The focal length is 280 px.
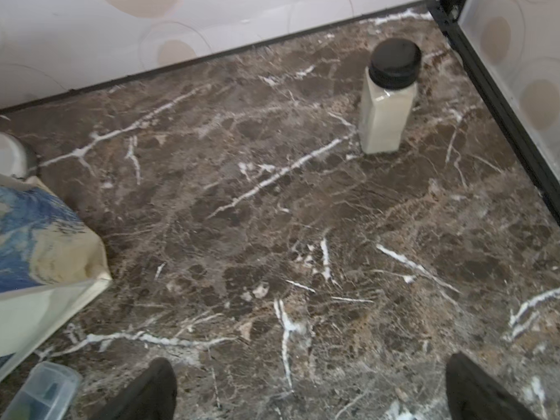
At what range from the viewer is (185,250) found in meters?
0.308

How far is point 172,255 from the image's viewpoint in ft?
1.012

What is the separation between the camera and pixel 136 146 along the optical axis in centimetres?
37.1

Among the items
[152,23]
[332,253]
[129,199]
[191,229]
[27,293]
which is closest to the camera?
[27,293]

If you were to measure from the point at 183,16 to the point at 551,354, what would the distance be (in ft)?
1.777

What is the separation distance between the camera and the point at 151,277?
0.996ft

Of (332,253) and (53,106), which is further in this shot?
(53,106)

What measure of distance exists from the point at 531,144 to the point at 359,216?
0.258m

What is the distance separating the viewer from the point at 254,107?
1.197ft

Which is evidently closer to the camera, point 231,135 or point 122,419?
point 122,419

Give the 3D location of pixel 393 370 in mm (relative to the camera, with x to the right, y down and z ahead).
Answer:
(100, 130, 233)

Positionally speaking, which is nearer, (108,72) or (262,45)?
(262,45)

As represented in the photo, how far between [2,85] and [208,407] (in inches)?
19.55

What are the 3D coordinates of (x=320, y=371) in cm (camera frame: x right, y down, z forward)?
(3.7, 13.3, 24.4)

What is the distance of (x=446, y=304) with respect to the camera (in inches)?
9.56

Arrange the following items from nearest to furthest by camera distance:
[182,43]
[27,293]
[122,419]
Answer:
[122,419]
[27,293]
[182,43]

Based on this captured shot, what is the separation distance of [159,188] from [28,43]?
260 millimetres

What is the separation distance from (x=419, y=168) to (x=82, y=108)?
17.42 inches

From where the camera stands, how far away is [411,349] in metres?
0.236

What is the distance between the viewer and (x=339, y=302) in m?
0.261

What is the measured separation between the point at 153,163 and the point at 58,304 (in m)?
0.165

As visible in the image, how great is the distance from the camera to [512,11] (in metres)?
0.329

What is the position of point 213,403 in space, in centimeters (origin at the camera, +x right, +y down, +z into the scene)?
(-5.6, 15.8, 25.1)
